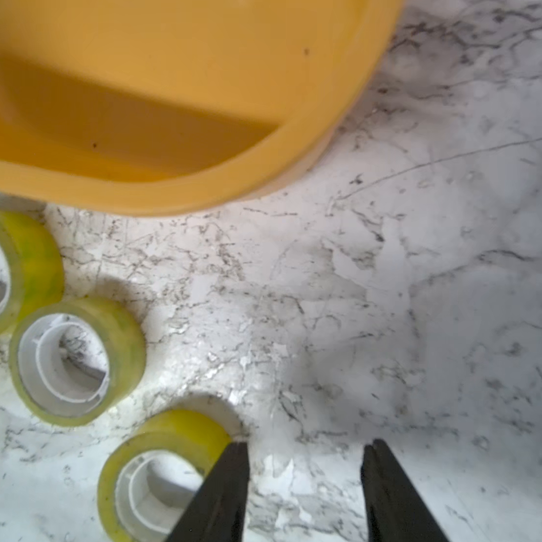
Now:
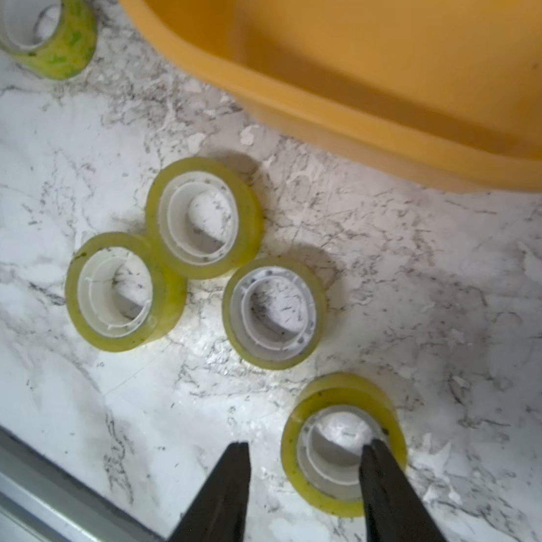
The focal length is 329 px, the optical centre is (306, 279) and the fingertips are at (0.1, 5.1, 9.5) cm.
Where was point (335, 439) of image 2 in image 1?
[176, 480]
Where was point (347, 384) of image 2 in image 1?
[160, 426]
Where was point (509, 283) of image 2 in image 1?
[321, 286]
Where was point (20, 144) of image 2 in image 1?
out of view
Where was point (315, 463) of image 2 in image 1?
[144, 514]
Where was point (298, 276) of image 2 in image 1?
[82, 319]
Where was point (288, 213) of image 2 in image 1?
[87, 248]
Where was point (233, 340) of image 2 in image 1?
[29, 401]
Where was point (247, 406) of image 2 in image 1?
[81, 462]
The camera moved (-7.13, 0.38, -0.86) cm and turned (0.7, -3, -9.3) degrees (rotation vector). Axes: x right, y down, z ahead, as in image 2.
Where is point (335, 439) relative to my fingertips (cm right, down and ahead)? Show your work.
Same point in image 1: (176, 480)
Lens distortion: small
With the camera's turn undone = (176, 480) rotated by (-0.7, 3, 9.3) degrees = (164, 459)
Disparity in x = 164 - 335 = -171 px
Pixels from centre = 164 - 306 = -142 px
Depth = (focal length * move right - pixels from centre * move ahead) / disparity = (329 * (-7.13) - (-142) * (-0.86)) / (-171) = (-2345.77 - 122.12) / (-171) = -2467.89 / (-171) = 14.4 cm
Right of the camera ≈ 1.3 cm
Down from the camera ≈ 6.6 cm
From the fingertips = (right, down, depth) - fingertips = (1.3, 6.6, 14.4) - (0.1, 5.1, 9.5) = (1.2, 1.5, 4.9) cm
If I closed now, would that point be between the fingertips? no
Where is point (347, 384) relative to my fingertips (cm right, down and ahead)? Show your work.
Same point in image 1: (160, 426)
Lens distortion: small
With the camera's turn undone = (160, 426) rotated by (-0.7, 3, 9.3) degrees = (158, 404)
Disparity in x = 158 - 347 = -189 px
Pixels from centre = 158 - 306 = -148 px
Depth = (focal length * move right - pixels from centre * move ahead) / disparity = (329 * (-7.13) - (-148) * (-0.86)) / (-189) = (-2345.77 - 127.28) / (-189) = -2473.05 / (-189) = 13.1 cm
Right of the camera ≈ 1.6 cm
Down from the camera ≈ 3.9 cm
From the fingertips = (right, down, depth) - fingertips = (1.6, 3.9, 13.1) - (0.1, 5.1, 9.5) = (1.5, -1.2, 3.6) cm
If I closed now, would that point be between the fingertips? no
